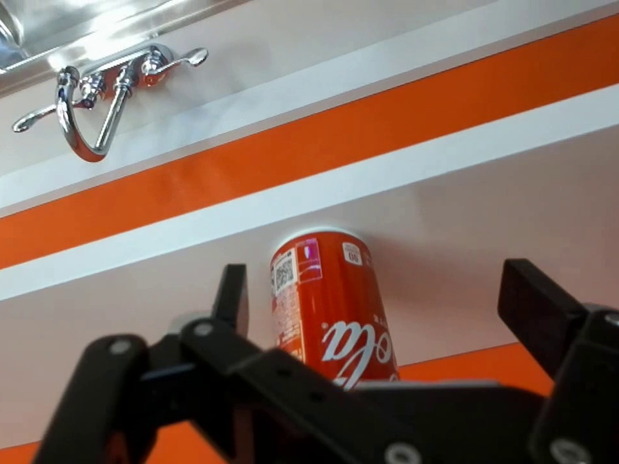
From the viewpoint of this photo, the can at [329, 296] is 22 centimeters away.
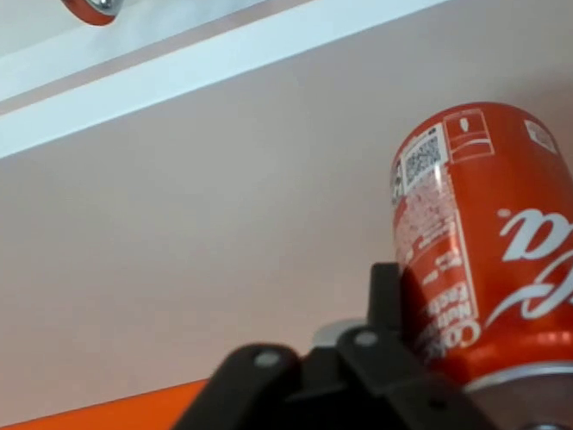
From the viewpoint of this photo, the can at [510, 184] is 15 centimeters away.
